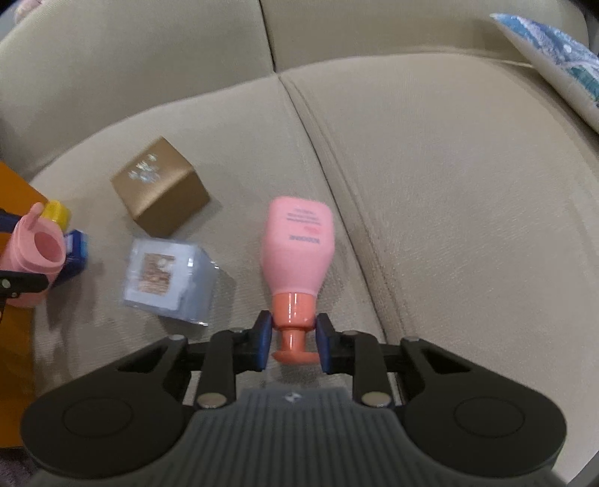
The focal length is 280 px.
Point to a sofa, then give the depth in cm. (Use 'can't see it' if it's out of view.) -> (449, 169), 21.6 cm
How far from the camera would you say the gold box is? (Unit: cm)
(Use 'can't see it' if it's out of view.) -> 17.3 cm
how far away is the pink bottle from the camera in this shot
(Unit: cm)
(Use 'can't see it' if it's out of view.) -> 14.2 cm
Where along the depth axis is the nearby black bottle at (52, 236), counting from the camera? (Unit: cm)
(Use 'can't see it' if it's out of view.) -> can't see it
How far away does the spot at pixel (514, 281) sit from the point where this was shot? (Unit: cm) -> 16.9 cm
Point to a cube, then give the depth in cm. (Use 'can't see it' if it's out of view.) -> (167, 277), 14.2 cm
